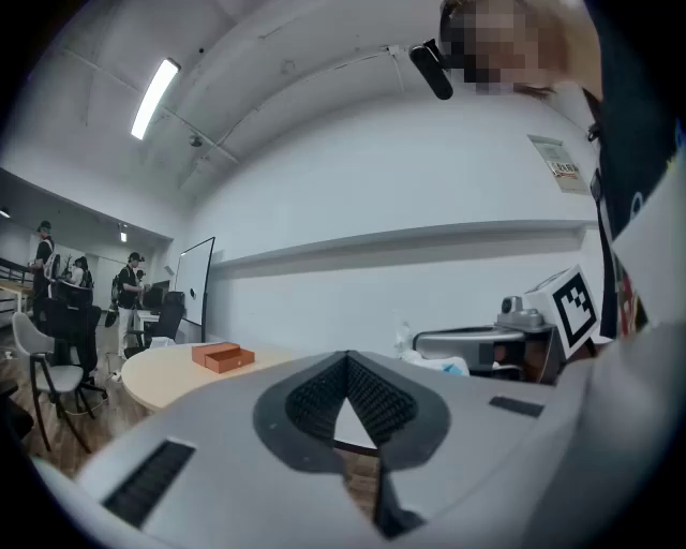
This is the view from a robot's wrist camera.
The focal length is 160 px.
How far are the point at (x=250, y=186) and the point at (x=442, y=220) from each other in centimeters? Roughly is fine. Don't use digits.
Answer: One hundred ninety centimetres
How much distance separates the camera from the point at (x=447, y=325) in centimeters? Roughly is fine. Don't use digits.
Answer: Seventy-nine centimetres
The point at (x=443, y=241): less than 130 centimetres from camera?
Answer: Yes
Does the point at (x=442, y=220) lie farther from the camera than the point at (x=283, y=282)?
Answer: No
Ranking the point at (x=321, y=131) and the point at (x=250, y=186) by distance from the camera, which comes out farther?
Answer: The point at (x=250, y=186)
